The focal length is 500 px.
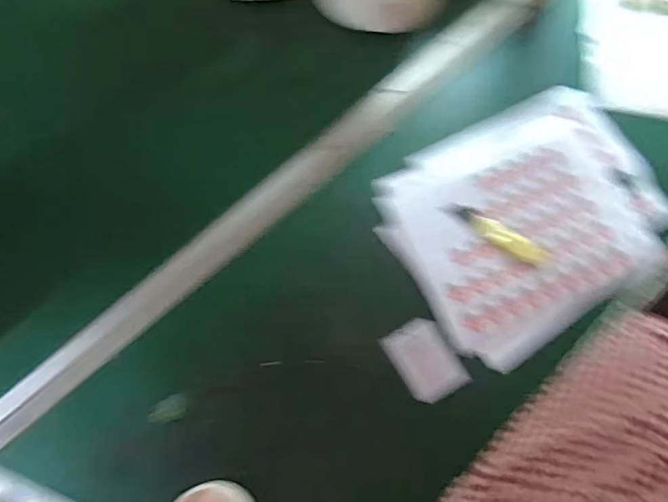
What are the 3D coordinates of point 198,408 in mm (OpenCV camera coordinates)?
(-136, 158, 500)

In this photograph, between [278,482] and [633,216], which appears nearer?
[278,482]

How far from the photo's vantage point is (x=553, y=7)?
63.6 centimetres

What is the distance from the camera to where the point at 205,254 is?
1.731 ft

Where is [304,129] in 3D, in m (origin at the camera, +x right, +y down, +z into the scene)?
(-0.039, -0.161, 0.664)

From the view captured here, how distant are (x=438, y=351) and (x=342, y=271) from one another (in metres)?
0.129

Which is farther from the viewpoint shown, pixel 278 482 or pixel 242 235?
pixel 242 235

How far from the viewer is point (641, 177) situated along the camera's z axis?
570mm

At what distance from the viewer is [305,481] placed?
478mm

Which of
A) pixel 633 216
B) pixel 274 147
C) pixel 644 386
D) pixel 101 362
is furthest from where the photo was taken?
pixel 274 147

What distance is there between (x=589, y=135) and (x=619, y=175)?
6.1 cm

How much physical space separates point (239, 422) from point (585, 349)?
353 millimetres

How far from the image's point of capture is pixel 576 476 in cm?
41.4

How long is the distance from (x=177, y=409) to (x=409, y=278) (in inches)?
10.65

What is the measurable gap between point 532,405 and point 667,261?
0.745 ft

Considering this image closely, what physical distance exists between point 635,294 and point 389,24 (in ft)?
1.360

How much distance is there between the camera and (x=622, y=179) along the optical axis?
57.0 cm

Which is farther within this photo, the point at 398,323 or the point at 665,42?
the point at 665,42

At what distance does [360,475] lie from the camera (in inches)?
18.90

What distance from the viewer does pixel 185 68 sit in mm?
602

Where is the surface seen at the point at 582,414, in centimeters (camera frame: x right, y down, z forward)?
(22.3, 14.6, 44.6)

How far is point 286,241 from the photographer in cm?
53.0

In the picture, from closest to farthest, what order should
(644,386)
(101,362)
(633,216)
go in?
1. (644,386)
2. (101,362)
3. (633,216)
